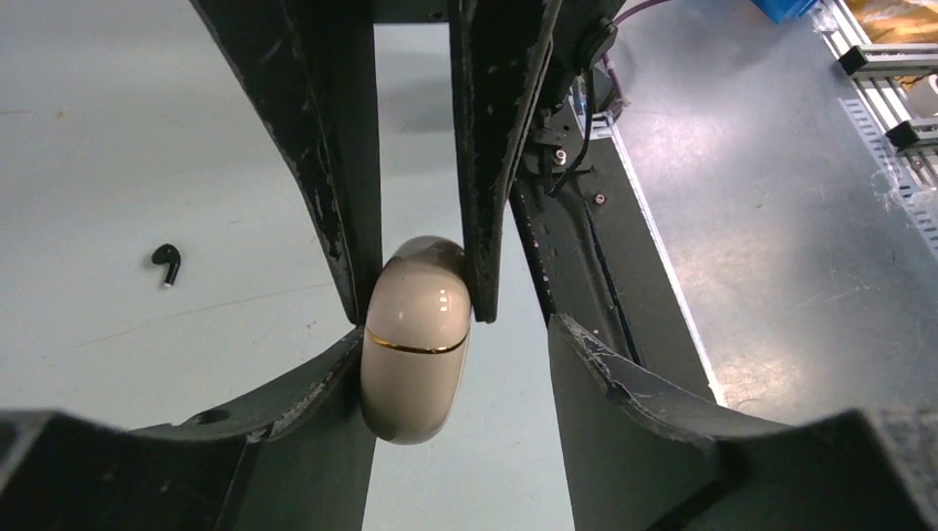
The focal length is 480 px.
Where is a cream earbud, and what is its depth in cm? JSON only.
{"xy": [418, 320], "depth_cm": 9.5}
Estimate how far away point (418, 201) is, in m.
0.416
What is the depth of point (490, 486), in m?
0.339
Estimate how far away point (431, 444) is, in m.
0.342
